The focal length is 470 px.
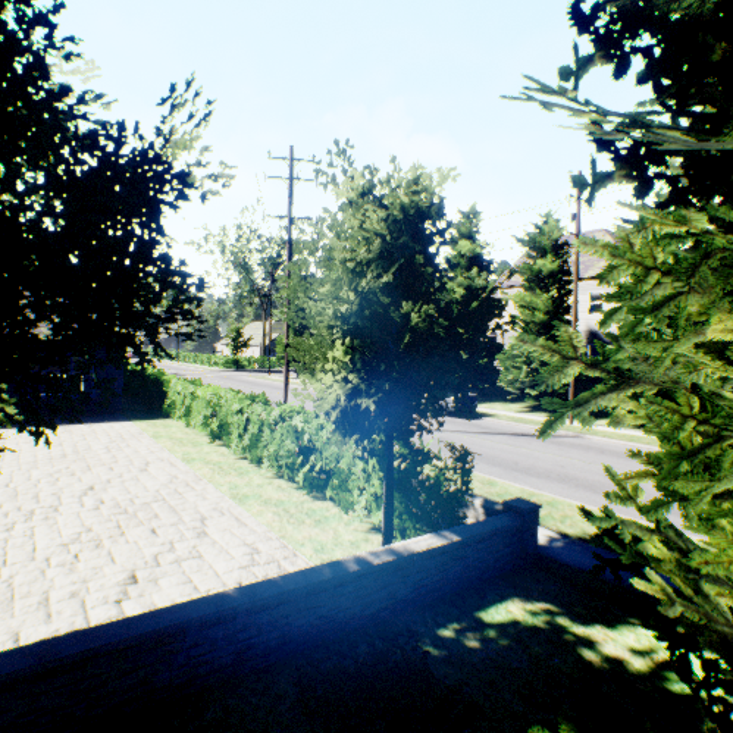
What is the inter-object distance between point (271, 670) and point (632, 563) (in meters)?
3.73

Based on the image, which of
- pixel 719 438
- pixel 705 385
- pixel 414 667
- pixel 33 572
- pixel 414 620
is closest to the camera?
pixel 719 438

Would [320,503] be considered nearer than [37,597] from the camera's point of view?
No

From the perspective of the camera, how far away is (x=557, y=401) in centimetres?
310

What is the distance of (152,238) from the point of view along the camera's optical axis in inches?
232

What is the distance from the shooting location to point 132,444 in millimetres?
15502

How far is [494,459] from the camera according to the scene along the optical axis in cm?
1546

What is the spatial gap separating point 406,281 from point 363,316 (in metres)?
0.78

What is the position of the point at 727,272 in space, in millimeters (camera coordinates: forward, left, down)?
(2201, -1613, -426)

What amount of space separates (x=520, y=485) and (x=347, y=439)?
685cm

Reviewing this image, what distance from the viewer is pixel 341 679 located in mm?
4925

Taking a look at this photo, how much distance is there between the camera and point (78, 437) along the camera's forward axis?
16.3 metres

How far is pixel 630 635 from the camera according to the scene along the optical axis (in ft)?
20.0

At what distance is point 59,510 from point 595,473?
13689 mm

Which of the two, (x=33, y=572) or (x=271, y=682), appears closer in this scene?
(x=271, y=682)

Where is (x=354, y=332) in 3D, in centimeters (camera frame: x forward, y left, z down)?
(712, 20, -52)

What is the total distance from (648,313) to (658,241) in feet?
1.52

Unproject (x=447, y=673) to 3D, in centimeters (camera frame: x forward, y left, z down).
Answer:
(518, -85, 328)

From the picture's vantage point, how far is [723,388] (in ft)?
9.26

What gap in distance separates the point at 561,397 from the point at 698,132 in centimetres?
2628

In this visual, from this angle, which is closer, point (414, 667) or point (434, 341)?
point (414, 667)

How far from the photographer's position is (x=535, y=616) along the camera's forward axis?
252 inches

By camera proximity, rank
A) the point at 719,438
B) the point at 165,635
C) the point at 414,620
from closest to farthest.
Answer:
the point at 719,438, the point at 165,635, the point at 414,620
